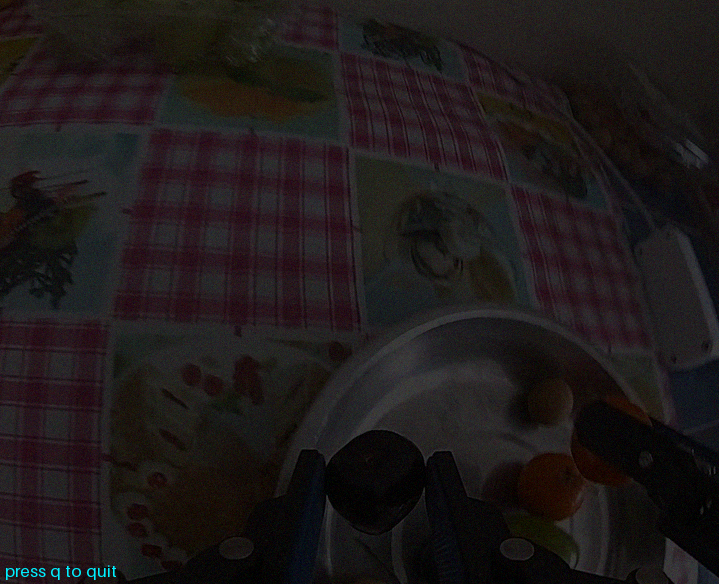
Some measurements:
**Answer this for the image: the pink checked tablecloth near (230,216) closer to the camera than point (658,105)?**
Yes.

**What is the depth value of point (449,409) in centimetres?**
22.0 cm.

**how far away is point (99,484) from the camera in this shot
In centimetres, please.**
15.4 cm.

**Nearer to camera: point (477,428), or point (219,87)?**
Point (477,428).

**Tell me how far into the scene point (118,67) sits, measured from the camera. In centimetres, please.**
25.4 cm.

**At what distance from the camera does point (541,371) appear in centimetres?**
23.9 cm.

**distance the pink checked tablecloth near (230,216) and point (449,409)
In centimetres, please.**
15.1 cm.

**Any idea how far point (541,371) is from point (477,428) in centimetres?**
5.3 cm.

